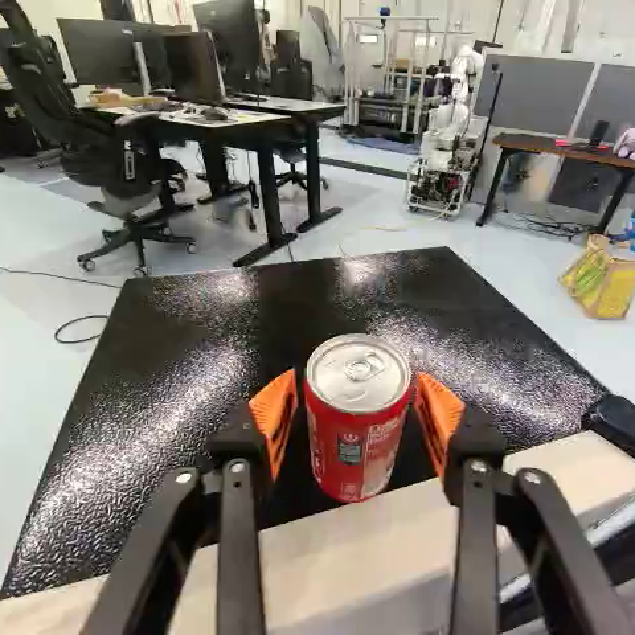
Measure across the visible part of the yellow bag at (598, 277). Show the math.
True size ≈ 38.4 cm
Endpoints: (573, 264), (633, 295)
Size in pixels = sqrt((633 - 573)^2 + (295 - 264)^2) = 68 px
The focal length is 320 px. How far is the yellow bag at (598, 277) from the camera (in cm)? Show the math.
Depth = focal length * true size / size in pixels = 320 * 38.4 / 68 = 180.7 cm
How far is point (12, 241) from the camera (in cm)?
205.5
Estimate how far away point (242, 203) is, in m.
2.813
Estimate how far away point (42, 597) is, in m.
0.168
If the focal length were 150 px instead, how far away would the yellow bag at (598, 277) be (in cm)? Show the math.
Depth = focal length * true size / size in pixels = 150 * 38.4 / 68 = 84.7 cm
